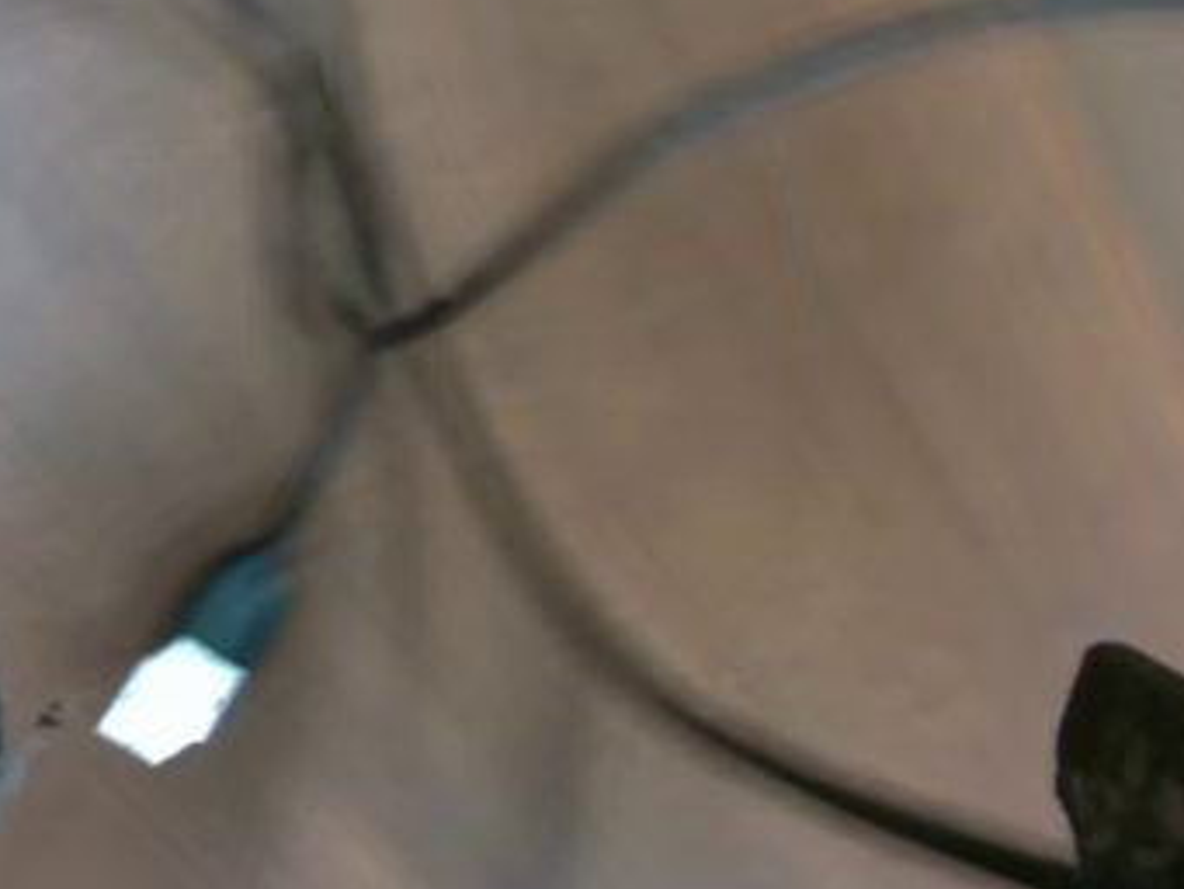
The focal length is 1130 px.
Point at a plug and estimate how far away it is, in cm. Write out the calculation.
Pixel: (182, 685)
Endpoints: (175, 631), (244, 683)
Apparent size = sqrt((244 - 175)^2 + (683 - 631)^2) = 86 px
True size ≈ 1.5 cm
Depth = focal length * true size / apparent size = 1130 * 1.5 / 86 = 19.7 cm
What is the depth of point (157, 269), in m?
0.18
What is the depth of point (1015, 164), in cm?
30.1
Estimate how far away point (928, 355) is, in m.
0.28
